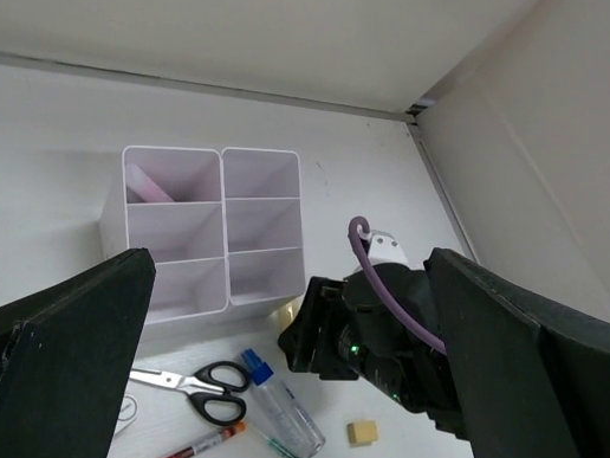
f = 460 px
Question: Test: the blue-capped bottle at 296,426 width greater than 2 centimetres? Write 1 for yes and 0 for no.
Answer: 1

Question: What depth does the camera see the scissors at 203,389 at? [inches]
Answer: It's 18.6 inches away.

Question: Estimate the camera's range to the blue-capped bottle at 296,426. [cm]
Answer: About 48.8 centimetres.

